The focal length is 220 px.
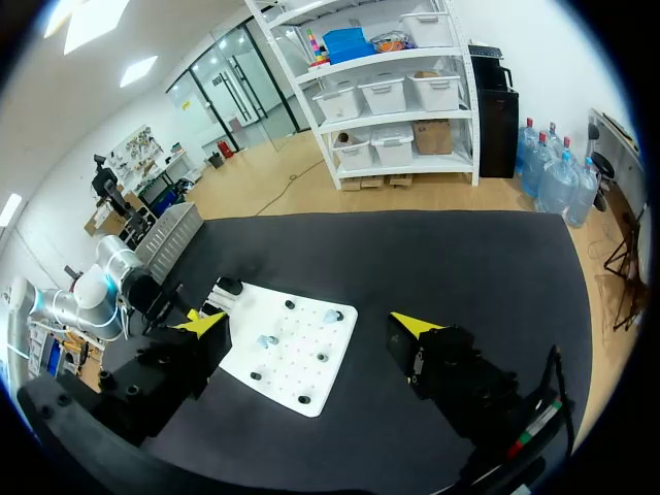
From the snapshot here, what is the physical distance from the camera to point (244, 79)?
227.5 centimetres

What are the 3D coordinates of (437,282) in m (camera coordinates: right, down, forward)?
(0.163, 0.056, 0.258)

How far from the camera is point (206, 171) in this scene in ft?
13.377

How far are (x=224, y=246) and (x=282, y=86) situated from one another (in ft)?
11.078

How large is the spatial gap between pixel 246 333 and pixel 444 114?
1435 millimetres

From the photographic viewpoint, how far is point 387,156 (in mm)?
1425

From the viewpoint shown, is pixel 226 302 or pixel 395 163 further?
pixel 395 163

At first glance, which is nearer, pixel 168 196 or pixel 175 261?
pixel 175 261

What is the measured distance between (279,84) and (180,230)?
327.7cm

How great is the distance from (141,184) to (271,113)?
268.0 centimetres

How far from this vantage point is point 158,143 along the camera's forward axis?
324.9 cm

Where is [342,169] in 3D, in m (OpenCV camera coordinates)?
(0.216, -0.586, 1.731)

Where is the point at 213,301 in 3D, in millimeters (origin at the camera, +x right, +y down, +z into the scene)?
(-203, 121, 387)

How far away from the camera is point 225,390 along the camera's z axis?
258 millimetres

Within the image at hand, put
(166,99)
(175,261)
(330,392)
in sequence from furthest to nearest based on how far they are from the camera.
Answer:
(166,99) > (175,261) > (330,392)

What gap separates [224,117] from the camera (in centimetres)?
351.3

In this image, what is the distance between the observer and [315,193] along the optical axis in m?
1.938

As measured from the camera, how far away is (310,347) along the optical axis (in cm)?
26.4

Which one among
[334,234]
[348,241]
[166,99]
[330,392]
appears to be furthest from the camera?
[166,99]

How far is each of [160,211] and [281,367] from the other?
3889mm

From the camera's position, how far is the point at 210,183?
339.9 cm

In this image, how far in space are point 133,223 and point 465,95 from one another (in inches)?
124.44

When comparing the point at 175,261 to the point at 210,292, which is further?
the point at 175,261
